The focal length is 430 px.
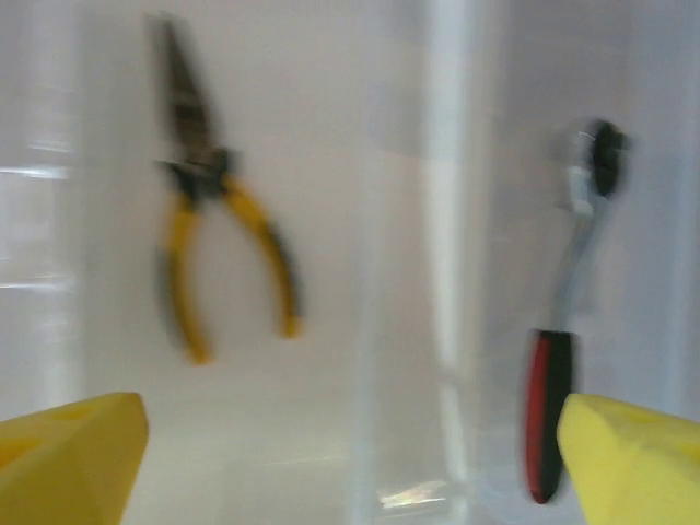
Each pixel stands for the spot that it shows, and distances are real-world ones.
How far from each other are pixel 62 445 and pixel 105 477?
16mm

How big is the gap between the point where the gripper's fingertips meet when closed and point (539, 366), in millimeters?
105

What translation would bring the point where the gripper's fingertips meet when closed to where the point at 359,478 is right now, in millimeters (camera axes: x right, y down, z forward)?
(5, 89, 148)

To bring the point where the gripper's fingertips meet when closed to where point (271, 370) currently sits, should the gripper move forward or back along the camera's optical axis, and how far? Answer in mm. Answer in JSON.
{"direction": "forward", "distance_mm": 128}

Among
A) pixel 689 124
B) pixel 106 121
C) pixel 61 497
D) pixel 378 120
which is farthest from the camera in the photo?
pixel 689 124

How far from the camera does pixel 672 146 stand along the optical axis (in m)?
0.277

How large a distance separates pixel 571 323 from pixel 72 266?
280 millimetres

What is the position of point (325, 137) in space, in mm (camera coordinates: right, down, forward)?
(-12, -64, 220)

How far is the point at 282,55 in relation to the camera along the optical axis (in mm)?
212

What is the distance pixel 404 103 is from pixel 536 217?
0.343ft

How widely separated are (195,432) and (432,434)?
132mm

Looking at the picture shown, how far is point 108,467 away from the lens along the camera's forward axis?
0.082 meters

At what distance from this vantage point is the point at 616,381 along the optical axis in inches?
11.06

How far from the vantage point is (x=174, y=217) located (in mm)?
201

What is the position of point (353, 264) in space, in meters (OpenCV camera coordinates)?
(0.003, 0.001, 0.228)

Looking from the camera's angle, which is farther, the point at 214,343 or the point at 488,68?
the point at 488,68

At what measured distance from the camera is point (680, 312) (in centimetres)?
29.0

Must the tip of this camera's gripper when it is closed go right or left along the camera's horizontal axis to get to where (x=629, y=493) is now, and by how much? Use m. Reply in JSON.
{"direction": "right", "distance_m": 0.047}

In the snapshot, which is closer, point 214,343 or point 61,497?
point 61,497

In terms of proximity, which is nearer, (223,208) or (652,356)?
(223,208)

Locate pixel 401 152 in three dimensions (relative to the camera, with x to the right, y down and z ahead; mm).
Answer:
(29, -59, 230)

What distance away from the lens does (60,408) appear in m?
0.081

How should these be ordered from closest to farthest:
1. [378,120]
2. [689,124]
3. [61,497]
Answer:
[61,497] < [378,120] < [689,124]

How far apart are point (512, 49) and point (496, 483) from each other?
0.260 metres

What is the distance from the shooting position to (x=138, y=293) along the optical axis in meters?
0.206

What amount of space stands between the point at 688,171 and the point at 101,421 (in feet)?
1.150

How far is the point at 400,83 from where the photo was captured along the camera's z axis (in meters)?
0.227
